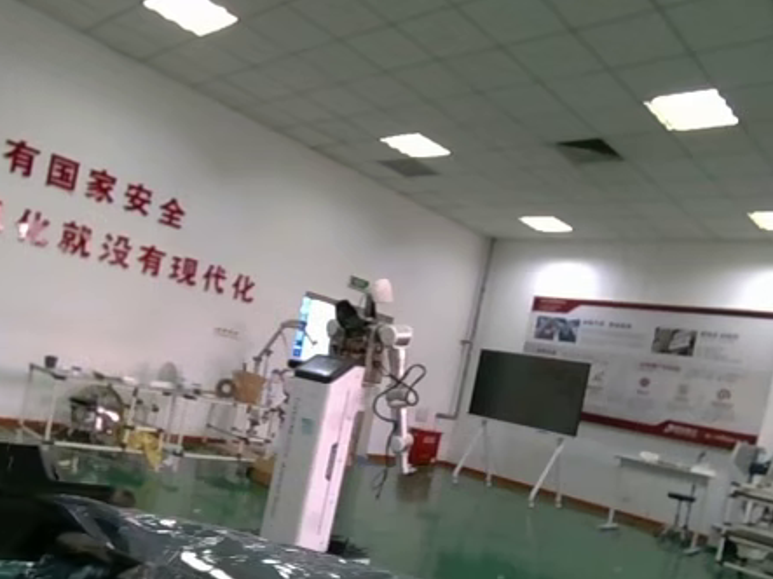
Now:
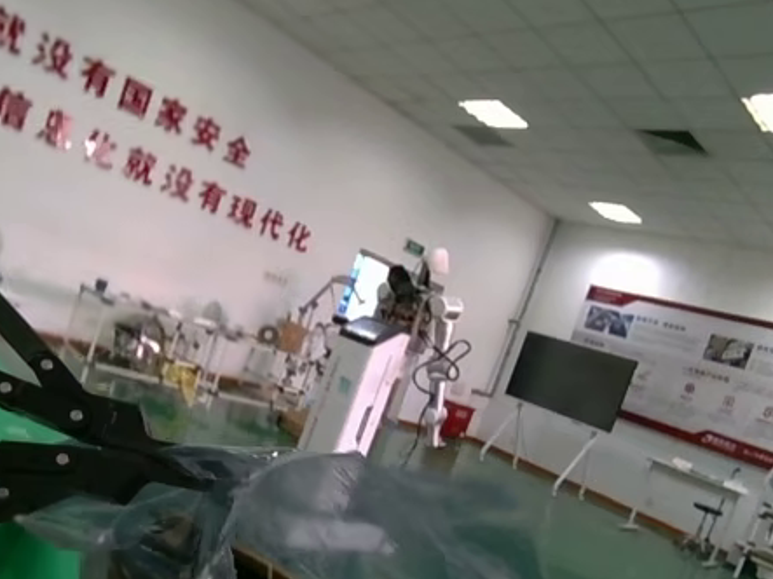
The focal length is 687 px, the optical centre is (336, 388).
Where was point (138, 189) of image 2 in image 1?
[76, 262]
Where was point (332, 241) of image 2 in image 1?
[277, 288]
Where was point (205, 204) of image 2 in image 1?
[145, 269]
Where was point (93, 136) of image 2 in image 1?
[24, 217]
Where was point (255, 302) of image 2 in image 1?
[209, 358]
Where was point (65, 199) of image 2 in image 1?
[3, 282]
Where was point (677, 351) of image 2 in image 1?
[626, 348]
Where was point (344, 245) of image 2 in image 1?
[290, 290]
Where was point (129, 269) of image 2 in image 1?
[79, 343]
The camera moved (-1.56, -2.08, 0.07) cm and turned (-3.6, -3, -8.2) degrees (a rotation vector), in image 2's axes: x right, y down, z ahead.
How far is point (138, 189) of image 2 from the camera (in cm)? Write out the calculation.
Same point in image 1: (76, 262)
Lens distortion: small
Corrected for the turn = (76, 262) rotated by (3.6, 3, 8.2) degrees = (136, 186)
Disparity in y = 186 - 189 = -3 px, too small to triangulate
Depth: about 584.2 cm
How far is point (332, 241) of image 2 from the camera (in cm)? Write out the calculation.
Same point in image 1: (277, 288)
Lens distortion: small
Corrected for the turn = (277, 288) rotated by (3.6, 3, 8.2) degrees = (331, 239)
Disparity in y = 239 - 241 = -2 px, too small to triangulate
Depth: about 685.3 cm
